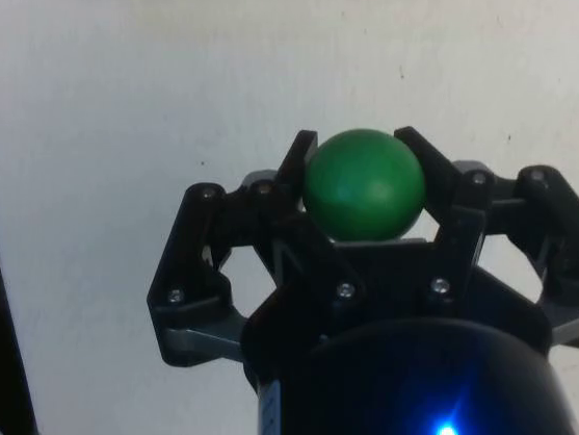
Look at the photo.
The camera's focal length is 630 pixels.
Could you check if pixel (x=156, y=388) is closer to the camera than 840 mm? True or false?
True
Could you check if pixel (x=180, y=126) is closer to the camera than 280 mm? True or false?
False
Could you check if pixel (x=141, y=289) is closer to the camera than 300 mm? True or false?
False
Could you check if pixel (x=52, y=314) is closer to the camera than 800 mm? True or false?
True
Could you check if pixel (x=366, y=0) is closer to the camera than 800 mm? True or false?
True
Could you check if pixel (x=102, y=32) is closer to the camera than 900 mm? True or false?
True
